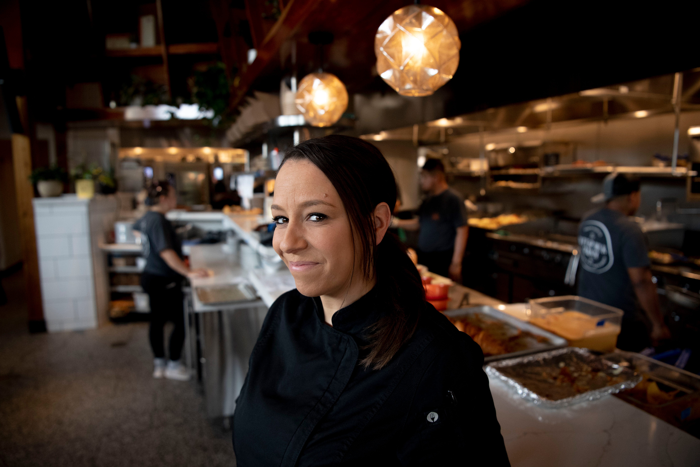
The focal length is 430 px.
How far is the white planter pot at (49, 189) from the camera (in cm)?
523.0
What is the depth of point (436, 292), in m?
2.15
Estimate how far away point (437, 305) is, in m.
2.13
